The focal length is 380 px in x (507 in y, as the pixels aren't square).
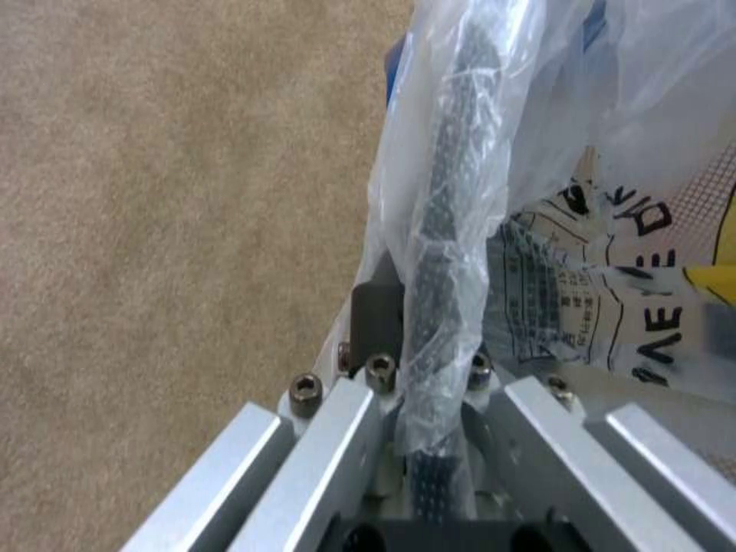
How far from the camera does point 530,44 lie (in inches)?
4.06

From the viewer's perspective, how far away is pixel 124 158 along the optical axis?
0.419 metres

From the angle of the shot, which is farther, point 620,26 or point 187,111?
point 187,111

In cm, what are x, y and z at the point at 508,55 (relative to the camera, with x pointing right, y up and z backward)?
(3.9, 4.6, -10.1)

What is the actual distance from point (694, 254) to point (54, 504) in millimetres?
510

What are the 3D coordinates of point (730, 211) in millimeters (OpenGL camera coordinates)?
(186, 26, -189)

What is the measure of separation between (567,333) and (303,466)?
0.255 m

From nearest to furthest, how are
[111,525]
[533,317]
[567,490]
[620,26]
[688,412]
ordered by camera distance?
[567,490], [620,26], [688,412], [533,317], [111,525]

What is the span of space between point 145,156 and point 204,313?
0.156 m

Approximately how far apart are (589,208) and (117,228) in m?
0.445

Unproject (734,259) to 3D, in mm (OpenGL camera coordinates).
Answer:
(189, 7, -190)

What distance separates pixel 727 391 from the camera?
199 mm

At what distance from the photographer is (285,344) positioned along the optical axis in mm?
424

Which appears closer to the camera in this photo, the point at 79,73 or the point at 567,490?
the point at 567,490

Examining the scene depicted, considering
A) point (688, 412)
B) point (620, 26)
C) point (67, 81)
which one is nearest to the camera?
point (620, 26)

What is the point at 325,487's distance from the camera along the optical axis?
0.068m

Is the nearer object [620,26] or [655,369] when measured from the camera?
[620,26]

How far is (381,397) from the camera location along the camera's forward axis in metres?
0.102

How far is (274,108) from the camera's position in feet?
1.620

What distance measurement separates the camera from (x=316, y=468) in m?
0.071

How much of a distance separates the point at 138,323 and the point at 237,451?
0.376 metres

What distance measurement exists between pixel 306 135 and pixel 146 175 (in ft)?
0.643

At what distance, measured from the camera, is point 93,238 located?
0.393 m
